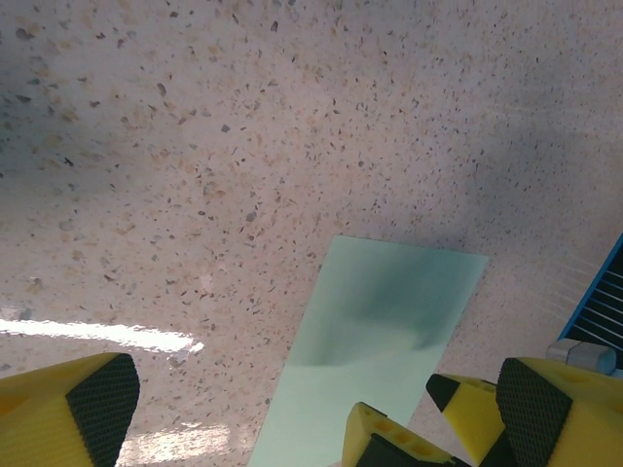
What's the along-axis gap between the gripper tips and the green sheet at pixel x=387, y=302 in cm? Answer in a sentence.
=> I'd say 13.9 cm.
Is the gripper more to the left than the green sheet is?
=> yes
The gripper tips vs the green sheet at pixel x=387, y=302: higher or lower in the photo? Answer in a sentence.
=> The gripper tips are lower in the photo.
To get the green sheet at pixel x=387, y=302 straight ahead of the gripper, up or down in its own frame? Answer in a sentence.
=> It's down.
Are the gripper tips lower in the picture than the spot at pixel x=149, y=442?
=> No.
